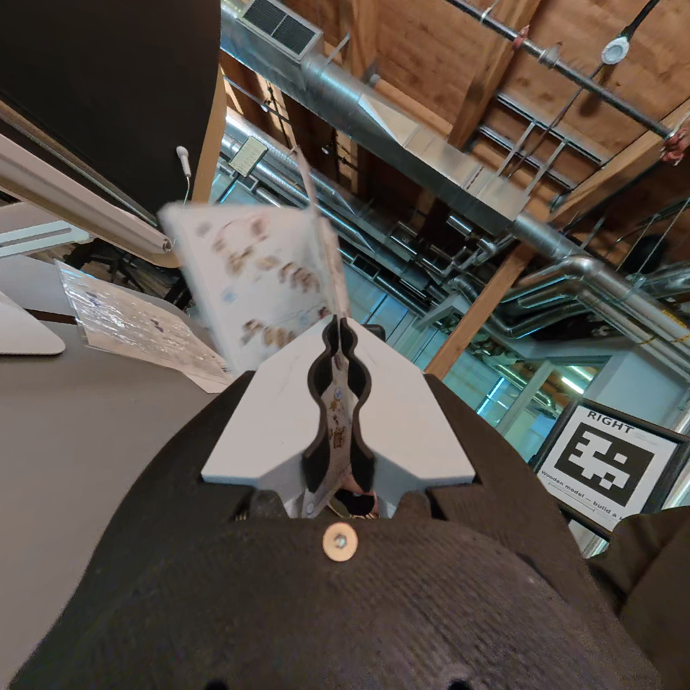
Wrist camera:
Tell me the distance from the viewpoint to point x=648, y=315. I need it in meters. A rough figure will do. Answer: 2.2 m.
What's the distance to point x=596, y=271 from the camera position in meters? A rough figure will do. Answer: 2.2 m.
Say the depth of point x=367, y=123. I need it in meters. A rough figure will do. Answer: 2.6 m.
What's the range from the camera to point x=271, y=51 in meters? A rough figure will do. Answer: 2.5 m.
